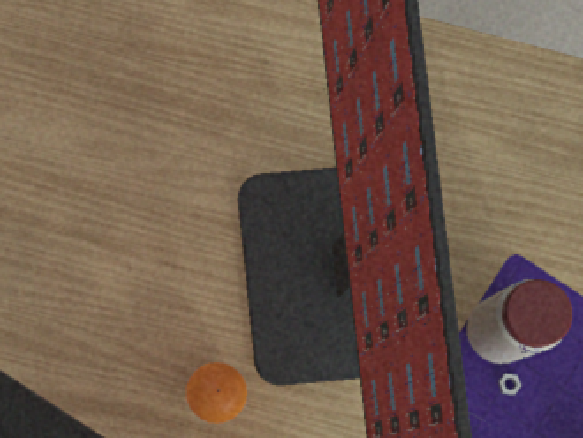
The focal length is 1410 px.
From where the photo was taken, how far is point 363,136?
1190 mm

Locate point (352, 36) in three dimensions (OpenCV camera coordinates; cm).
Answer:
(5.0, -15.3, 120.1)

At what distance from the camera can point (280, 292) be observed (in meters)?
1.444

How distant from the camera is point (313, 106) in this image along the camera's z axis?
4.910 feet

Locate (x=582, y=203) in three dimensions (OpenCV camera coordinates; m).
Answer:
(0.301, -0.015, 1.509)

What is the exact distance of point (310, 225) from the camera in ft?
4.795

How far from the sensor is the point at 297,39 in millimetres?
1509

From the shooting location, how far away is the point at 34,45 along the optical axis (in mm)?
1475

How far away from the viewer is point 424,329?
1.016 m

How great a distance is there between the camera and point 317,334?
1.440 m

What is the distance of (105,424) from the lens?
4.619 feet
